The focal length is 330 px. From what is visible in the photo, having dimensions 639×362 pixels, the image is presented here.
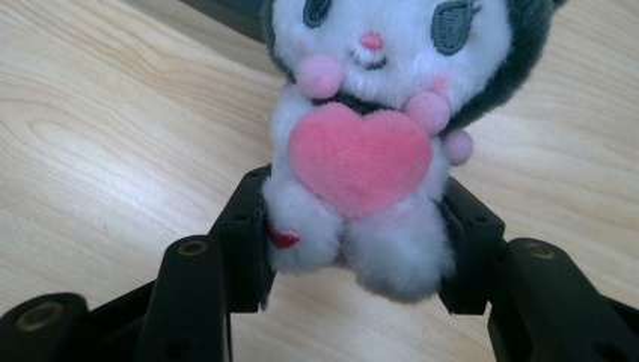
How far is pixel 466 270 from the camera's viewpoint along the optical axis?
0.237 ft

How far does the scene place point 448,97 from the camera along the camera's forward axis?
0.067 metres

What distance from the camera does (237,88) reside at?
0.173 m

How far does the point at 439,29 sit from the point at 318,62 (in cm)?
2.4

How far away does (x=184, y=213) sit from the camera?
0.573ft

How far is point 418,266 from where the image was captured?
67 millimetres

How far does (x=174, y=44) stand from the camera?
17.1 cm

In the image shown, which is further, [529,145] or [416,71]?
[529,145]

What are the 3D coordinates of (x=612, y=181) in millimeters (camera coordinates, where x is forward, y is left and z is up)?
(185, -167, -1)

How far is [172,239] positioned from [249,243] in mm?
123

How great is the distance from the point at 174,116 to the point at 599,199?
0.789 feet

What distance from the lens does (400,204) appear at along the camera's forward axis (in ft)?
0.226

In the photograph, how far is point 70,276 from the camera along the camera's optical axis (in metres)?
0.173

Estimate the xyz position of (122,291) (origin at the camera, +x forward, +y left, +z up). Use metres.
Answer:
(0.175, 0.105, -0.060)

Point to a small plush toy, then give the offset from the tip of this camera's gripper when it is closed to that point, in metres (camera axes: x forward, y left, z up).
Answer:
(362, 151), offset (-0.049, 0.000, 0.012)

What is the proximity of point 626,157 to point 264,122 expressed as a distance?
204 mm

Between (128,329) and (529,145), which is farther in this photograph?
(529,145)

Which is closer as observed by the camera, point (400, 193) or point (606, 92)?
point (400, 193)
